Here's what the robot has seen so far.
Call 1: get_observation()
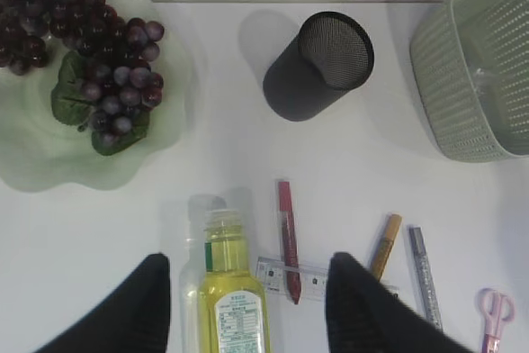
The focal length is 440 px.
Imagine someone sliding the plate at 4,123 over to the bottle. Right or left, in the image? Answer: right
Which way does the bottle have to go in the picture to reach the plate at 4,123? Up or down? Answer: up
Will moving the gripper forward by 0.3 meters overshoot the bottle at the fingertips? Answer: Yes.
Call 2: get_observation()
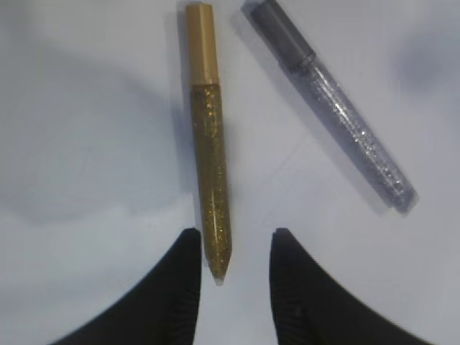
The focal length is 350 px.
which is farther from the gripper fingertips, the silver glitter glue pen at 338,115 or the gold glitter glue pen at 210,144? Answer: silver glitter glue pen
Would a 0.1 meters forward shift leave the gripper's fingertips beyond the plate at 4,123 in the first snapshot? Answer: No.
